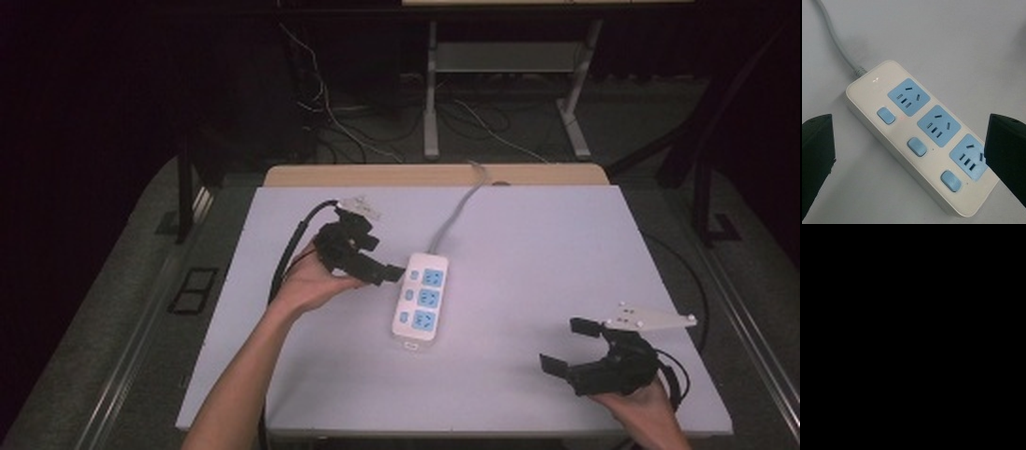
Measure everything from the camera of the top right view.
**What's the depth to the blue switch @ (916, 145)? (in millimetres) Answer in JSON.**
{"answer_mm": 187}

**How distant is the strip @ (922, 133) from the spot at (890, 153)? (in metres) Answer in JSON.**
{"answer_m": 0.042}

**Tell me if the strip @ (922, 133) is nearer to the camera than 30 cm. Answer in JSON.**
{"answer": true}

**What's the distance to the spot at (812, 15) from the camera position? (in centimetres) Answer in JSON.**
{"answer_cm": 26.5}

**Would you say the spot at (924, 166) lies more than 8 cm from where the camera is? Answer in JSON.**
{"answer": true}

